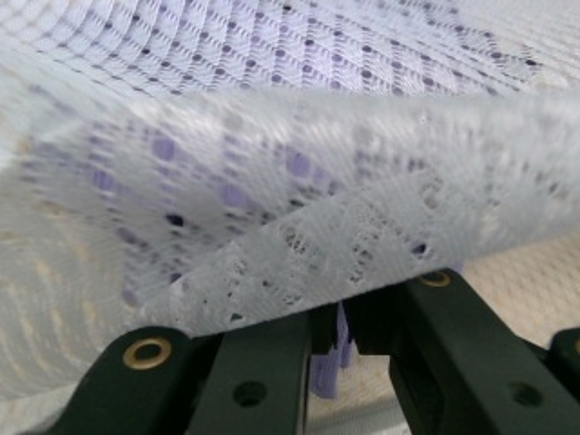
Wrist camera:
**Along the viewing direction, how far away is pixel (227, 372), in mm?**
54 mm

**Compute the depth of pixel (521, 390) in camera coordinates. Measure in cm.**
4.8 cm

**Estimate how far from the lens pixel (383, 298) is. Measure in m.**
0.079 m

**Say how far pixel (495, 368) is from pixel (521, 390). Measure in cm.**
0.4 cm

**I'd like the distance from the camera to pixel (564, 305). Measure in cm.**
18.9 cm

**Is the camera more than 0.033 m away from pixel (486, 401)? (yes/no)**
Yes

